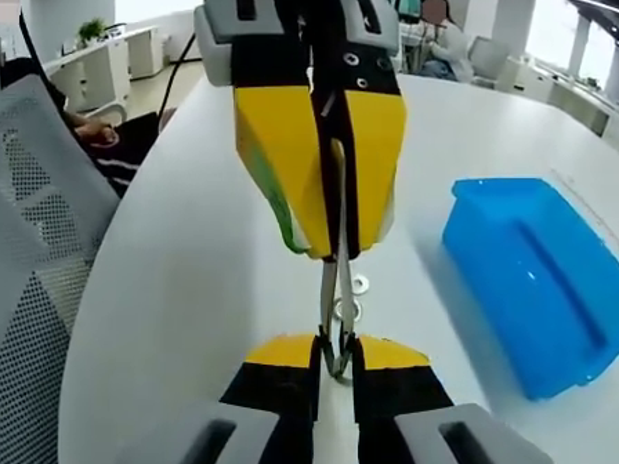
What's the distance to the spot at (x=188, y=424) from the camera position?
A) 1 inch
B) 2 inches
B
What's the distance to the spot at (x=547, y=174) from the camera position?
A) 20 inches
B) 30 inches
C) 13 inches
C
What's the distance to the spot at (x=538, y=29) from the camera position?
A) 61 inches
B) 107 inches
B
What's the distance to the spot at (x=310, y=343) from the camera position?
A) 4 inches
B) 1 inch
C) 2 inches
A
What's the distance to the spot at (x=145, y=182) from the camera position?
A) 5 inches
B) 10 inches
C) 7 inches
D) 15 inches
B
